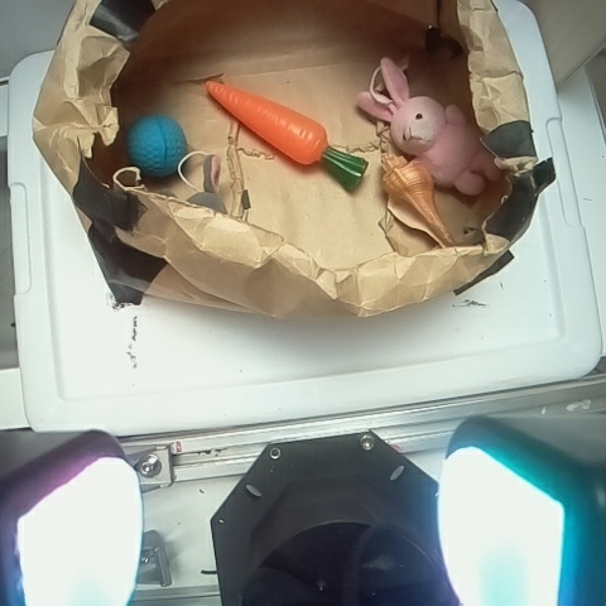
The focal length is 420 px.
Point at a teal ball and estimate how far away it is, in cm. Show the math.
Position in the image: (154, 144)
Edges: (158, 114), (158, 177)
Apparent span = 177 - 114 = 63 px
Actual span ~ 4.2 cm
Depth = focal length * actual span / apparent span = 420 * 4.2 / 63 = 28.0 cm
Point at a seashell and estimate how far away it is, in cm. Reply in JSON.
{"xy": [415, 195], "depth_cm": 26.6}
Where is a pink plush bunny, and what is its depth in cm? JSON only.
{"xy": [429, 133], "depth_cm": 26.3}
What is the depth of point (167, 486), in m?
0.284
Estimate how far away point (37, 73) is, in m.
0.311
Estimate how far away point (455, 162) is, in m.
0.269
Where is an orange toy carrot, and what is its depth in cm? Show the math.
Position in the image: (270, 119)
Edges: (205, 89), (363, 171)
Apparent span = sqrt((363 - 205)**2 + (171 - 89)**2) = 178 px
Actual span ~ 12.9 cm
Depth = focal length * actual span / apparent span = 420 * 12.9 / 178 = 30.4 cm
